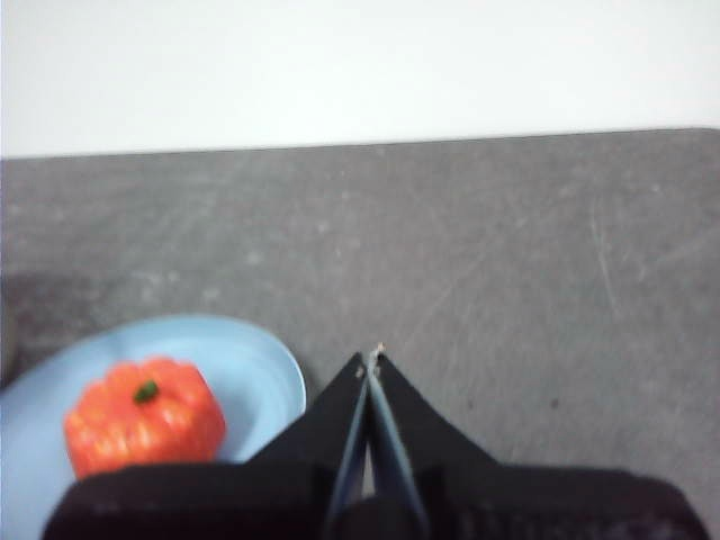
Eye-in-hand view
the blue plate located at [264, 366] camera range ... 35.6 cm.
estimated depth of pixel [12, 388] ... 32.9 cm.
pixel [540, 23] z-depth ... 68.0 cm.
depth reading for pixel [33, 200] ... 65.7 cm.
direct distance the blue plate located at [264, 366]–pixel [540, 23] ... 59.4 cm.
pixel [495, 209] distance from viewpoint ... 55.5 cm.
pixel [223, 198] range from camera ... 62.8 cm.
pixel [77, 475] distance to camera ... 26.3 cm.
